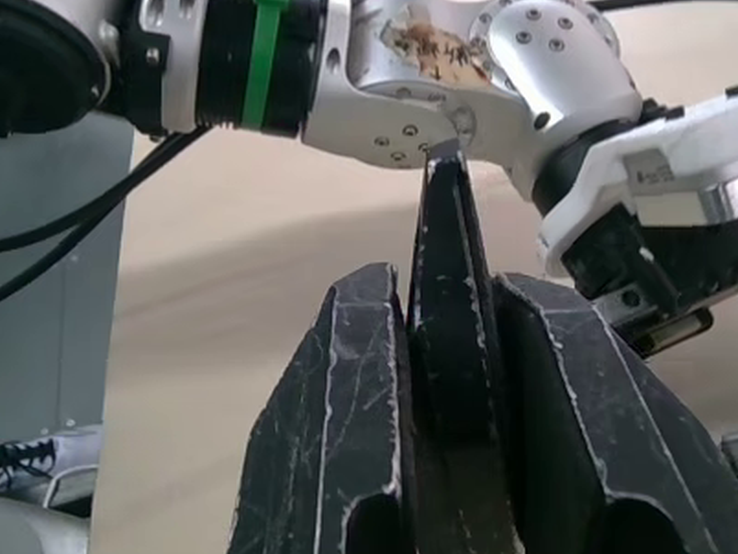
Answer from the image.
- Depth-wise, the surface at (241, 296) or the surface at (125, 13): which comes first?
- The surface at (125, 13).
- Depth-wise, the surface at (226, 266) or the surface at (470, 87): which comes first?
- The surface at (470, 87).
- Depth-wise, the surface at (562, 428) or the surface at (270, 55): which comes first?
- The surface at (562, 428).
